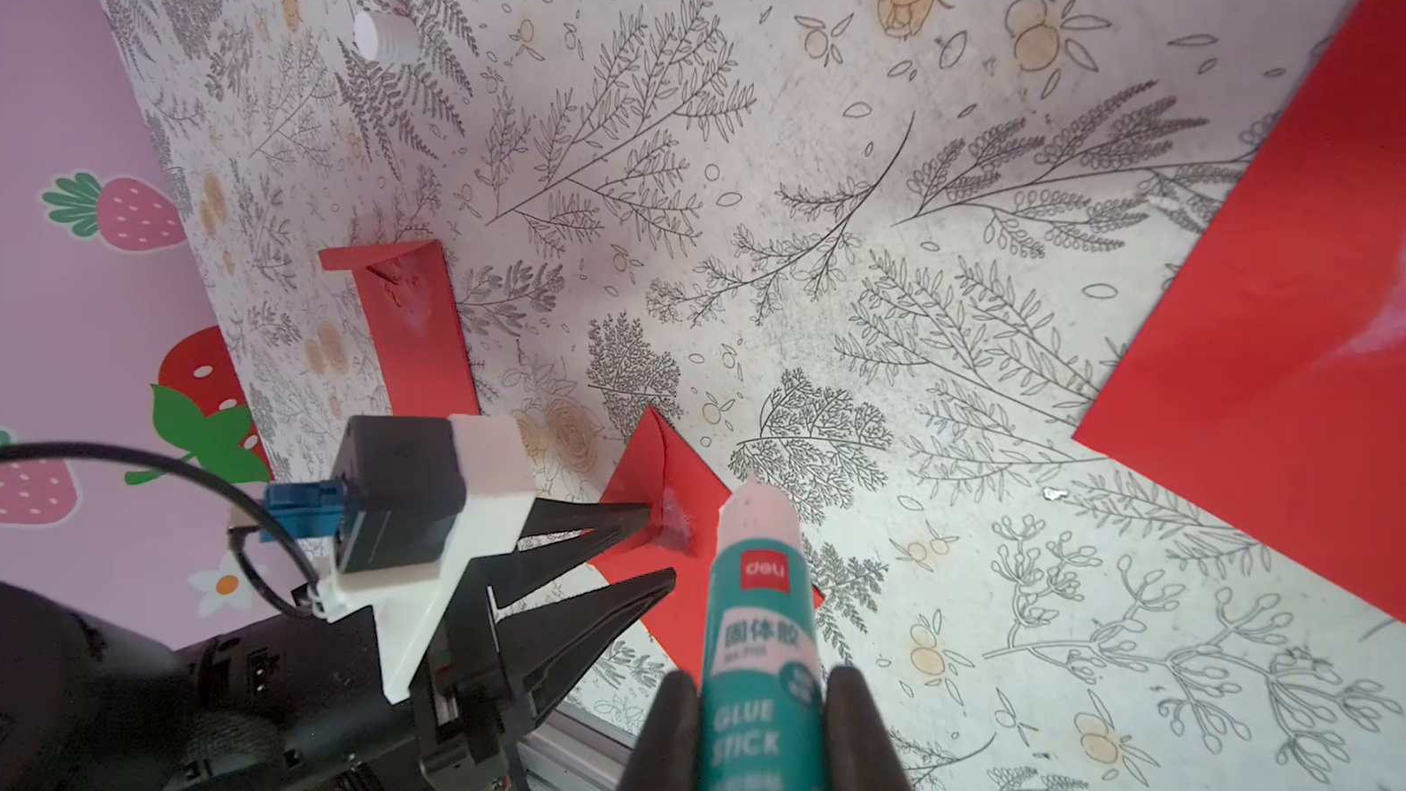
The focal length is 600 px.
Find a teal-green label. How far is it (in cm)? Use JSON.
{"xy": [759, 757], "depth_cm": 7.4}
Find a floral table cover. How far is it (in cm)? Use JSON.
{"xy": [818, 130], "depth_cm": 19.5}
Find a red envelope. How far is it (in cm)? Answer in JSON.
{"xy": [1361, 385], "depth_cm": 13.8}
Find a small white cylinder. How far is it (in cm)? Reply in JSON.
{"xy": [387, 34], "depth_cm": 28.3}
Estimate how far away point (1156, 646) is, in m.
0.180
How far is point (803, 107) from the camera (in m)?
0.195
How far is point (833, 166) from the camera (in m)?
0.195
